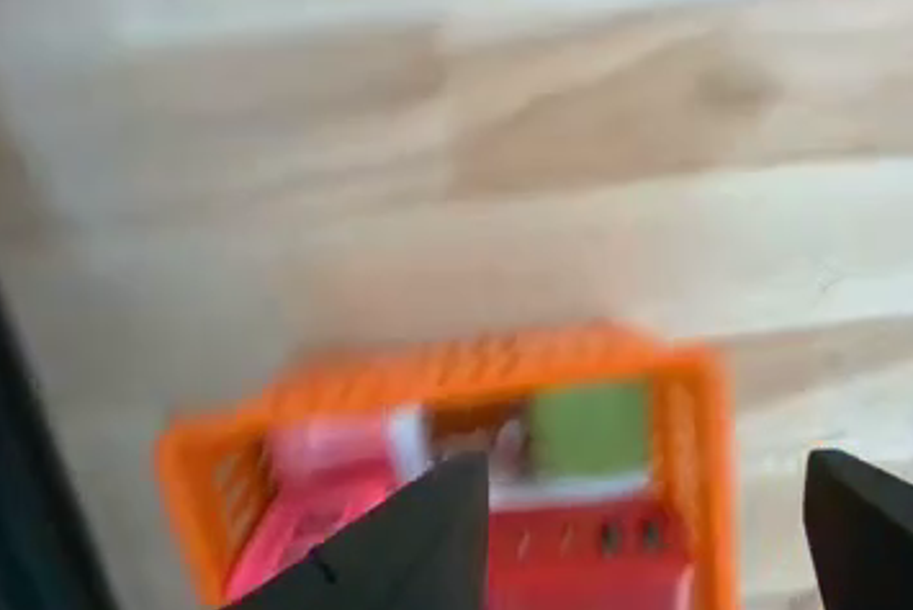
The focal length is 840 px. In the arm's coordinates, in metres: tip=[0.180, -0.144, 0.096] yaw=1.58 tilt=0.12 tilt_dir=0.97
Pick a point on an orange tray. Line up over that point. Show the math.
Orange tray: at (345, 387)
Going straight down, the gripper lands at: (580, 243)
Offset right in the picture ≈ -0.055 m
Offset up in the picture ≈ -0.024 m
Picture right, in the arm's axes = (cos(yaw), sin(yaw)) = (cos(1.58), sin(1.58)) = (-0.009, 1.000)
Picture up, in the arm's axes = (-sin(yaw), cos(yaw)) = (-1.000, -0.009)
Move = offset right * picture right + offset up * picture up = -0.055 * (-0.009, 1.000) + (-0.024) * (-1.000, -0.009) = (0.024, -0.055) m
Goal = tip + move = (0.180, -0.144) + (0.024, -0.055) = (0.204, -0.199) m
Length of the move = sqrt(0.024^2 + (-0.055)^2) = 0.060 m
Lined up already (within 0.02 m)? 0.060 >= 0.02, so no
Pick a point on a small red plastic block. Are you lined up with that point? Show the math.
Small red plastic block: at (590, 562)
Going straight down, the gripper lands at: (580, 243)
Offset right in the picture ≈ -0.003 m
Offset up in the picture ≈ -0.051 m
Picture right, in the arm's axes = (cos(yaw), sin(yaw)) = (cos(1.58), sin(1.58)) = (-0.009, 1.000)
Picture up, in the arm's axes = (-sin(yaw), cos(yaw)) = (-1.000, -0.009)
Move = offset right * picture right + offset up * picture up = -0.003 * (-0.009, 1.000) + (-0.051) * (-1.000, -0.009) = (0.051, -0.003) m
Goal = tip + move = (0.180, -0.144) + (0.051, -0.003) = (0.231, -0.147) m
Length of the move = sqrt(0.051^2 + (-0.003)^2) = 0.051 m
Lined up (within 0.02 m)? 0.051 >= 0.02, so no
